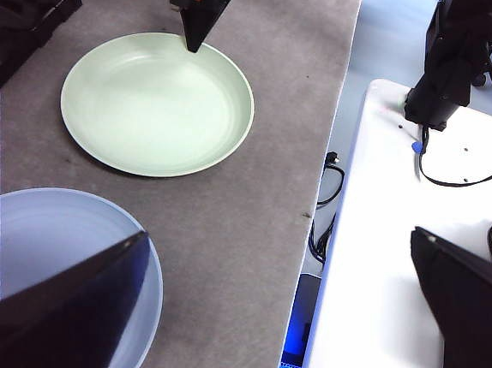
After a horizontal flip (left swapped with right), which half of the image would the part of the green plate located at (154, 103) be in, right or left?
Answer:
Right.
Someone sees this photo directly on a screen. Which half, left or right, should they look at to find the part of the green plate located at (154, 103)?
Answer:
Left.
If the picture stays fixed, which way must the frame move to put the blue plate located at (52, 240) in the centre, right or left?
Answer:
Left.
